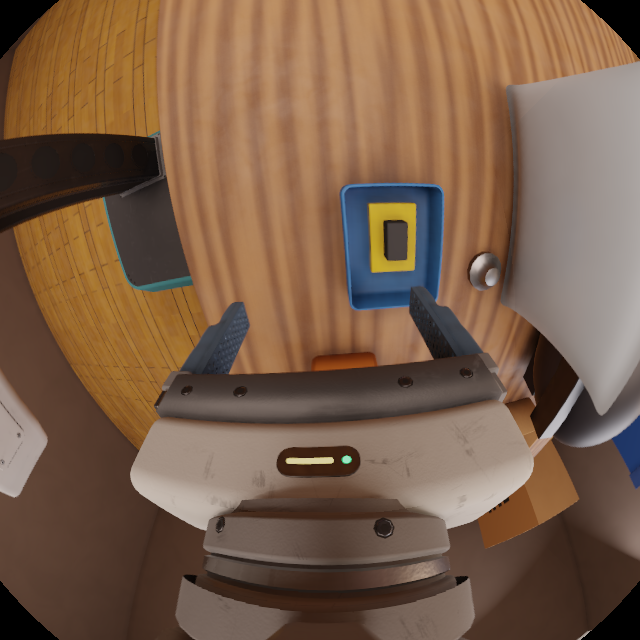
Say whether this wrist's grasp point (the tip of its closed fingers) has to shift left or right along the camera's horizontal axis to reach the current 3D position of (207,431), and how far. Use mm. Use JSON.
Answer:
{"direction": "left", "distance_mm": 36}

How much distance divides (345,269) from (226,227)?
14.5 centimetres

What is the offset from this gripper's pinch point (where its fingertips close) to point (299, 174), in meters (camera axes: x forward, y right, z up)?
(0.062, -0.026, 0.141)

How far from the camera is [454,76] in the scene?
5.86 inches

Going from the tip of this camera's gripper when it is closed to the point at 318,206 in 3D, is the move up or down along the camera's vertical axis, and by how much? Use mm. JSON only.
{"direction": "up", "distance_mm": 110}

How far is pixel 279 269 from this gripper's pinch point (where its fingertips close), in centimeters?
13.8

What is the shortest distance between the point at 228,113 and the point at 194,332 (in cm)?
104.3

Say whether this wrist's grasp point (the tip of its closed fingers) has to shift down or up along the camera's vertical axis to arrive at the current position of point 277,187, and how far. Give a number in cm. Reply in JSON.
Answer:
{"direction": "up", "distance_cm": 13.0}

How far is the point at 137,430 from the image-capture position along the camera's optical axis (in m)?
1.66

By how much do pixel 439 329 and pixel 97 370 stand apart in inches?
82.17

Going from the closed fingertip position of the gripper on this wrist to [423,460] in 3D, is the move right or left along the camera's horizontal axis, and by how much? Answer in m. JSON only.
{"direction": "right", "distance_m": 0.018}

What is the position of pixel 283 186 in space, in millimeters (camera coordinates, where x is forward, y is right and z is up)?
(232, -38, 139)

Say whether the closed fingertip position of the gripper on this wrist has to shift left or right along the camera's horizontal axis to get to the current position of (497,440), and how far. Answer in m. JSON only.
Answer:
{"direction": "right", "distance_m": 0.039}

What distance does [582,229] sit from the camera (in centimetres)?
11.2

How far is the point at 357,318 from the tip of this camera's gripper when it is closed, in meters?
0.16

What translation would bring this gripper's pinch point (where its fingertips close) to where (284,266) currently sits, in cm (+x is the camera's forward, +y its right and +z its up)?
(11.6, -4.6, 5.2)

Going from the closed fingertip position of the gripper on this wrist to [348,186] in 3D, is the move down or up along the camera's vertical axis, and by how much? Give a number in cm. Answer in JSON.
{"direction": "up", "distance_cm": 11.0}

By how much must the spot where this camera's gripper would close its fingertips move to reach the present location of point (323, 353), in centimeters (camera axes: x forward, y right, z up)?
(18.0, 0.0, -5.6)

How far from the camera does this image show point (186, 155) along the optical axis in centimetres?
20.8

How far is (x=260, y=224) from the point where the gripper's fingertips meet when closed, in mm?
149
